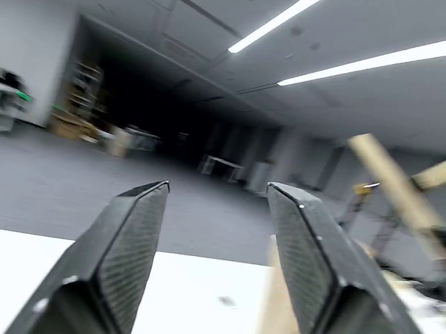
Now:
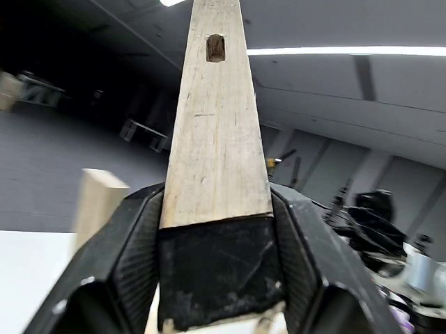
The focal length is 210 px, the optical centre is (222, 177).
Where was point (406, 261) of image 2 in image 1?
out of view
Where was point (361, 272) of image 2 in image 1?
on the gripper
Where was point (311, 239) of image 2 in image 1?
on the gripper
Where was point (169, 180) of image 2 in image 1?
moved
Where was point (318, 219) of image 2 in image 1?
on the gripper
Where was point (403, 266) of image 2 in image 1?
out of view
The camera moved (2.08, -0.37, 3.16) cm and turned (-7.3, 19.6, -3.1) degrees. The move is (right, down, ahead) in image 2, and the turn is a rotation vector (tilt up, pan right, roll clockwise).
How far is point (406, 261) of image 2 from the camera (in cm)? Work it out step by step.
In image 1: out of view, so can't triangulate
Depth ≈ 27.5 cm
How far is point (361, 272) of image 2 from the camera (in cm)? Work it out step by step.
In image 1: it moves with the camera, so can't triangulate
Depth ≈ 5.0 cm
